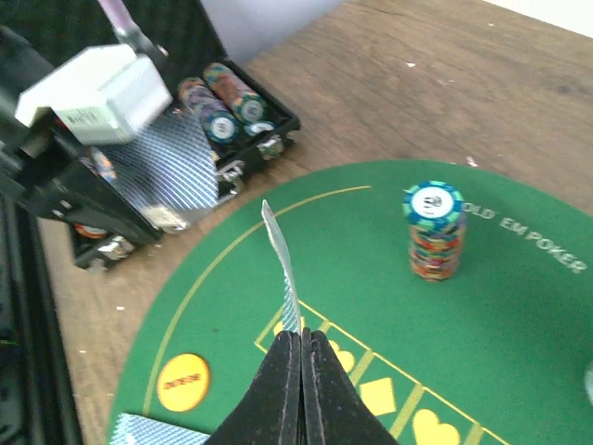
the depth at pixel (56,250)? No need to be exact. approximately 46 cm
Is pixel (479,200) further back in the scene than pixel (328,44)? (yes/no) no
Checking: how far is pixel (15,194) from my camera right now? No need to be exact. approximately 21 cm
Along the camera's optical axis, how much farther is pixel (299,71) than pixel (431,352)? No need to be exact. approximately 25 cm
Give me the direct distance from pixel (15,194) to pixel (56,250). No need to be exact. approximately 30 cm
